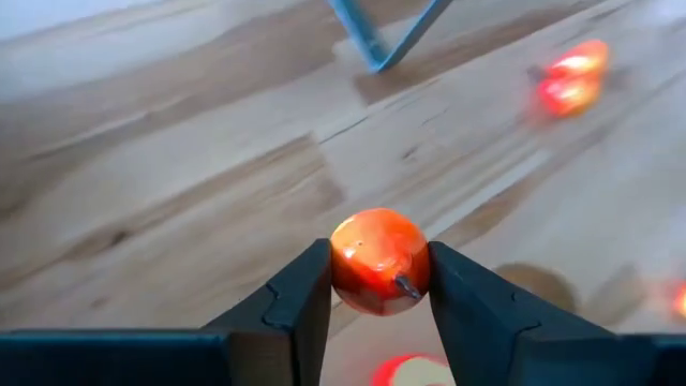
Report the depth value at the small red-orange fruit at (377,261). 8.9 cm
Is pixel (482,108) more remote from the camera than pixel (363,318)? yes
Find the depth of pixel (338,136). 19.9 cm
